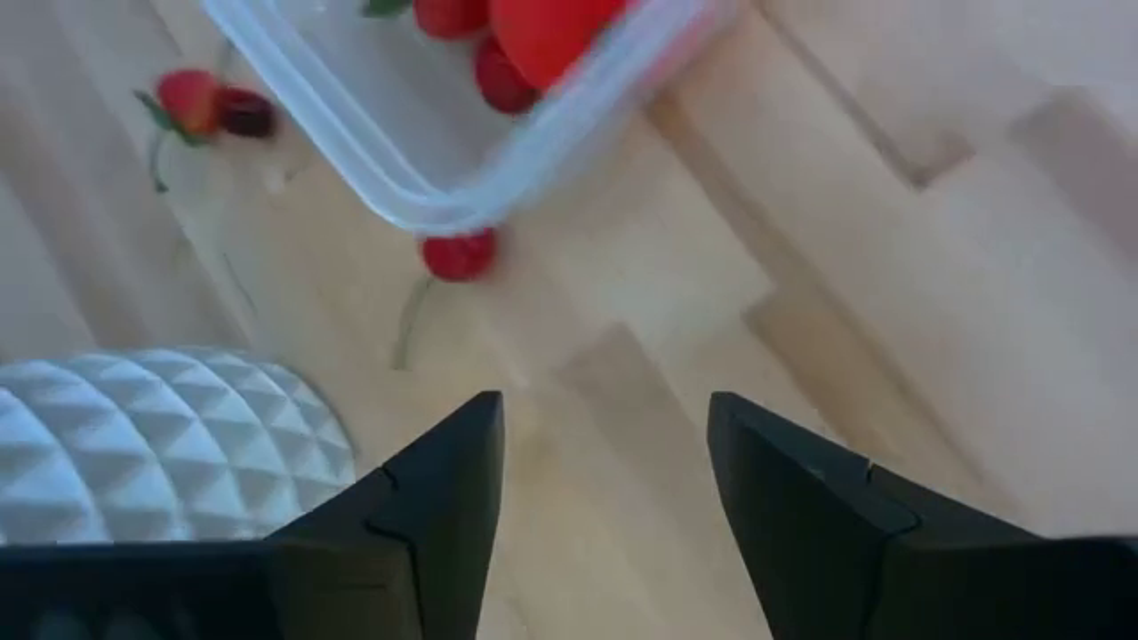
How wide is the dark red berry seen at x=246, y=109 from the gripper's point of view (mm)?
Answer:
20 millimeters
Which is at less depth: the small round glossy red cherry seen at x=459, y=255 or the dark red berry seen at x=246, y=109?
Answer:
The small round glossy red cherry
